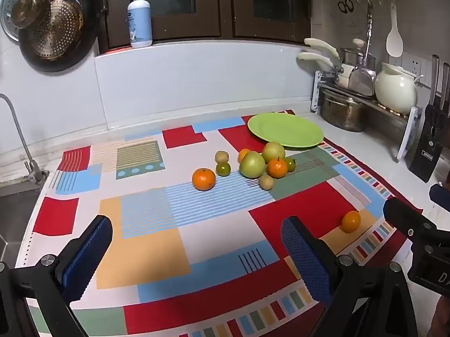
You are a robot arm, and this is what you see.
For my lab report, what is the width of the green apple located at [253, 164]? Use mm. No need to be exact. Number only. 45
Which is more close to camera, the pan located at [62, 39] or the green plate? pan
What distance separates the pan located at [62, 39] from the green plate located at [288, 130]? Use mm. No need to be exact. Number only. 643
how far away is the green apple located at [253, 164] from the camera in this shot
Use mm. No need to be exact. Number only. 362
